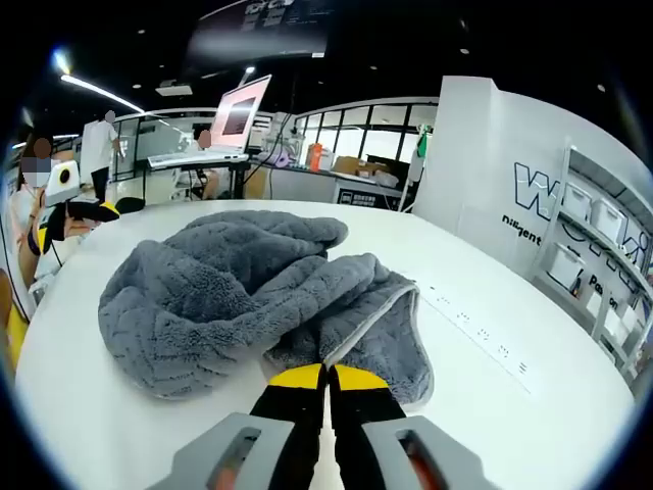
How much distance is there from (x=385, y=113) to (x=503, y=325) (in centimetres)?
440.7

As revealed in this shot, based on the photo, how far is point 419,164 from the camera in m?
2.127

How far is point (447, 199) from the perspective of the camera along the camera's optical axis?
2.222 metres

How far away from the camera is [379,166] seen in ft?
8.906

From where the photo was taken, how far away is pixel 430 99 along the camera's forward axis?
8.076 ft

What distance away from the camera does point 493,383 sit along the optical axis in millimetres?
162

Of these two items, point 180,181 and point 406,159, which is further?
point 406,159

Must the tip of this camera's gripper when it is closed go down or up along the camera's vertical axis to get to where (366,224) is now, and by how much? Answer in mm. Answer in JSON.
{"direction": "up", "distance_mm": 165}

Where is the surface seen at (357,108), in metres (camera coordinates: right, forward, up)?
(0.656, 3.934, 3.458)

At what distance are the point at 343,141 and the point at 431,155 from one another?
2827 millimetres

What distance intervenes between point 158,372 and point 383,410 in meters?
0.130

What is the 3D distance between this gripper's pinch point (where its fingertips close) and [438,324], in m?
0.185

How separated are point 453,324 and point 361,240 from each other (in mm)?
278

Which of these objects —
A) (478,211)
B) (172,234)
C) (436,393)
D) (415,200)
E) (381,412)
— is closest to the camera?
(381,412)

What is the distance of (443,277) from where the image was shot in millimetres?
394

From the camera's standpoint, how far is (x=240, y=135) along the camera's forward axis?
19.17 inches

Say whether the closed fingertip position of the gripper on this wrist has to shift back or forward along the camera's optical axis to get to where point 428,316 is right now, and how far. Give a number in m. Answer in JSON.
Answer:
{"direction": "forward", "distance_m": 0.136}

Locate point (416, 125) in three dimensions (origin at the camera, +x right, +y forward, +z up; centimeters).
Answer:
(149.6, 289.0, 232.1)

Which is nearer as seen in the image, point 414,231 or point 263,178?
point 414,231

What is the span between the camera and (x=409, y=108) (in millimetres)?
2900

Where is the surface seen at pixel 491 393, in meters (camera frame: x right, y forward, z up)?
(0.177, 0.149, -0.143)

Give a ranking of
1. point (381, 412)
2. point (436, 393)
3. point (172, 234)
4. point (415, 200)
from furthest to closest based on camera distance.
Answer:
point (415, 200)
point (172, 234)
point (436, 393)
point (381, 412)

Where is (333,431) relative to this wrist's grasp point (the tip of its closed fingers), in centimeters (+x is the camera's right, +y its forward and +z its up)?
(-0.8, -1.2, -6.3)

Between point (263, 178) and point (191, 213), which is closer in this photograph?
point (191, 213)

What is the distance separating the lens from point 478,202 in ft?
6.442

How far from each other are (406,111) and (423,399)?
4.185 meters

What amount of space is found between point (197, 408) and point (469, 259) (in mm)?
703
